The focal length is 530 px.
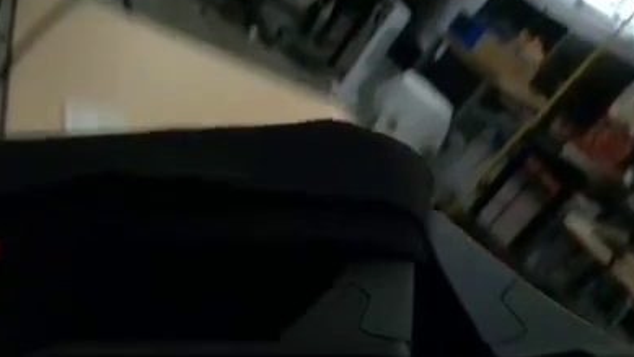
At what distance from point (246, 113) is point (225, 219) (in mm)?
904

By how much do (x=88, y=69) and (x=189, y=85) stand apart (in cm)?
18.1

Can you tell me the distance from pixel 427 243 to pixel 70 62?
2.604 feet

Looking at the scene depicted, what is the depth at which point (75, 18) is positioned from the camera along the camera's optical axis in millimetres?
882

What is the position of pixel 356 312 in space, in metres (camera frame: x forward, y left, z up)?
(0.065, -0.005, -0.016)

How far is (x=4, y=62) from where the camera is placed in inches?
27.18

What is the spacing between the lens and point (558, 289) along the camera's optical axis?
6.957 feet

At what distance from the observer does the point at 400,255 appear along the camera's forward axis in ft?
0.272

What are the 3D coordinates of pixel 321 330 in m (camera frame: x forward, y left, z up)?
(0.061, -0.001, -0.017)

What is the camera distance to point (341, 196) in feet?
0.288

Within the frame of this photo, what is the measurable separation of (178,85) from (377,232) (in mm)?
867

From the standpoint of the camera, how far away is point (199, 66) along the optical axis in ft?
3.344

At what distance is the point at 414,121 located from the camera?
3228 millimetres

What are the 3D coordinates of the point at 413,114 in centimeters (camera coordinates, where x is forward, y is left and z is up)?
(322.0, -60.1, 39.4)

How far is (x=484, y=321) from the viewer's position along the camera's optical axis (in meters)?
0.063

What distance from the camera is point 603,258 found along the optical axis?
1.834 meters
